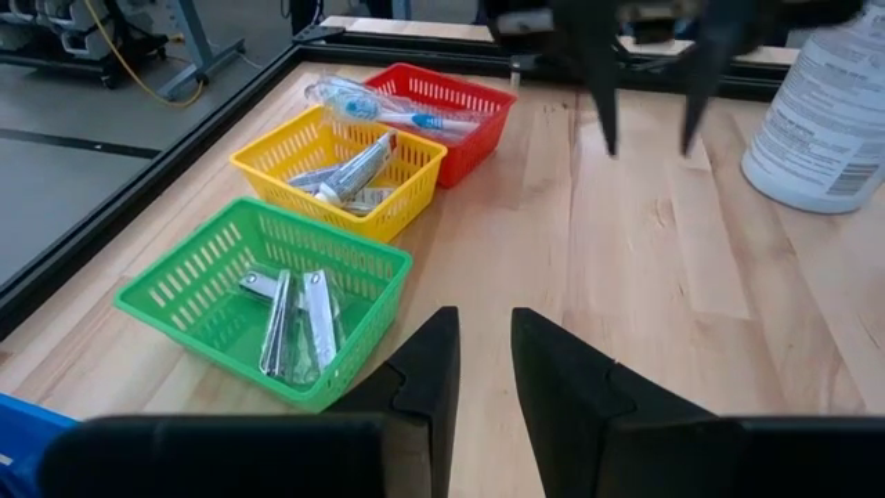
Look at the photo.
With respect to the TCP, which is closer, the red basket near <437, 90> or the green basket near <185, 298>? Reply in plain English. Closer one's the green basket.
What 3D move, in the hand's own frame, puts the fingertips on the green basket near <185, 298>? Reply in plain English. The gripper should go 190 millimeters left, 79 millimeters down and 181 millimeters forward.
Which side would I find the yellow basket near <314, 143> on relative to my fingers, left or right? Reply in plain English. Looks like left.
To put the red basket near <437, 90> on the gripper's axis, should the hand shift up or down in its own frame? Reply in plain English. To aim directly at the red basket near <437, 90>, the end effector must shift, in its own frame, up.
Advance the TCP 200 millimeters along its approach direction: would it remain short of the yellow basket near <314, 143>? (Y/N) Y
